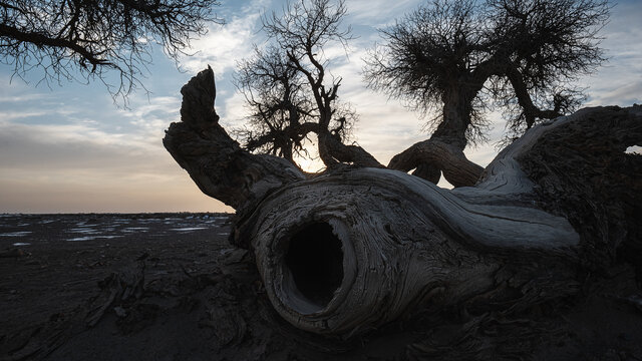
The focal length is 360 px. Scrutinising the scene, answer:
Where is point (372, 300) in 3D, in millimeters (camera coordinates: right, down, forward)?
(359, 832, 2531)

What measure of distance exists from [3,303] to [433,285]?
401 cm

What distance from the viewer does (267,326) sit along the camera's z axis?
2955mm

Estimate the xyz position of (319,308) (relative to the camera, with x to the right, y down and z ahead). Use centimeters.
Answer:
(-1, 95, 272)

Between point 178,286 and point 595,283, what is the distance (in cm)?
380

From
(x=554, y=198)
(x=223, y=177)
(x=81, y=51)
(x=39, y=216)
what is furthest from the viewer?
(x=39, y=216)

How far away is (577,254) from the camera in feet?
10.3

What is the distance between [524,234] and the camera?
3.08m

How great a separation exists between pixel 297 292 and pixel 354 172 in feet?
3.71

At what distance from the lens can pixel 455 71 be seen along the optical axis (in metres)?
10.1

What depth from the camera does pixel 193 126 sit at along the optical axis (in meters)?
4.36

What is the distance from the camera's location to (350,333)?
8.51ft

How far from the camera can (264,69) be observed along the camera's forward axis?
43.5ft

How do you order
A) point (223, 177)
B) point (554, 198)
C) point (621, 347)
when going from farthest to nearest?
point (223, 177) → point (554, 198) → point (621, 347)

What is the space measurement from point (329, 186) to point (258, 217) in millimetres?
821

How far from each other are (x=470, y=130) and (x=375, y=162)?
4.88 metres

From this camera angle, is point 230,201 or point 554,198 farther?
point 230,201

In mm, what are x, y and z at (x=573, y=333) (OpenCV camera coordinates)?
(1806, 1095, 2609)

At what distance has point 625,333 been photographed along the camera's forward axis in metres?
2.65

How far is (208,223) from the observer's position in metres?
14.8

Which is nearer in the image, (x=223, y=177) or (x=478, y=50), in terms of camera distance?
(x=223, y=177)

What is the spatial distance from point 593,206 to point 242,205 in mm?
3448
